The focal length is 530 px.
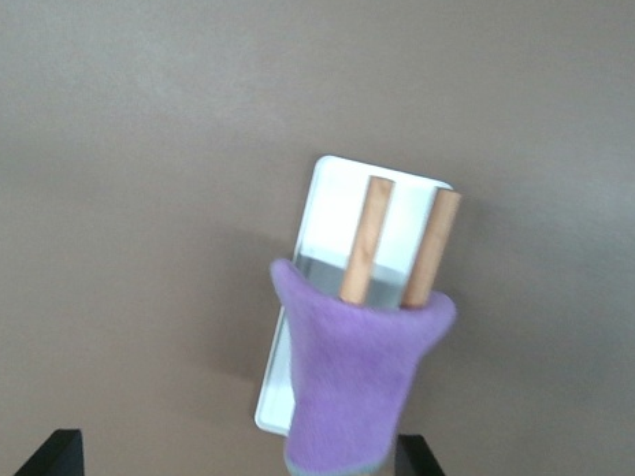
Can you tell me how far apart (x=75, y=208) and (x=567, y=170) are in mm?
385

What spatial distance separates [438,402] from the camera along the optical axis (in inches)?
17.84

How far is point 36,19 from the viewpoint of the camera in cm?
39.3

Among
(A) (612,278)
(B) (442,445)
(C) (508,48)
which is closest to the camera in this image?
(C) (508,48)

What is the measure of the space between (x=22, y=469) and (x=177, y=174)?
0.319 m

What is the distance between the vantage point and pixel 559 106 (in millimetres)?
405

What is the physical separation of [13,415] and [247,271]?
0.262 m

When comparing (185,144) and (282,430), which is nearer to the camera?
(185,144)

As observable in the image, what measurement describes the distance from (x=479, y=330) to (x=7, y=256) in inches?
15.73

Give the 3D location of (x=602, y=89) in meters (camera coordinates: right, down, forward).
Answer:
(0.204, -0.106, 0.403)

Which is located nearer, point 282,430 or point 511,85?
point 511,85

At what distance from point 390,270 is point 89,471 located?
335 millimetres

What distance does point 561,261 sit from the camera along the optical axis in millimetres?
428

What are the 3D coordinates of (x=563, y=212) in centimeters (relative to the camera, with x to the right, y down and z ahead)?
(18.6, -1.9, 42.1)

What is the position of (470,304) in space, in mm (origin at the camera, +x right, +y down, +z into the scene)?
(122, 54, 436)

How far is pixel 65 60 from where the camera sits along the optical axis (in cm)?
39.9

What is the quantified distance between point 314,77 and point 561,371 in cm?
31.0

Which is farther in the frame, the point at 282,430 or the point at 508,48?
the point at 282,430

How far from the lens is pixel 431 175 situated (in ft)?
1.364

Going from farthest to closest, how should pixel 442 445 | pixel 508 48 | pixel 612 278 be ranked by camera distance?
pixel 442 445
pixel 612 278
pixel 508 48

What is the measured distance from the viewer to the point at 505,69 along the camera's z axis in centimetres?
40.1

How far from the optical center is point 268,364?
0.444 metres

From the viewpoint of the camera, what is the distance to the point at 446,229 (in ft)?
1.046
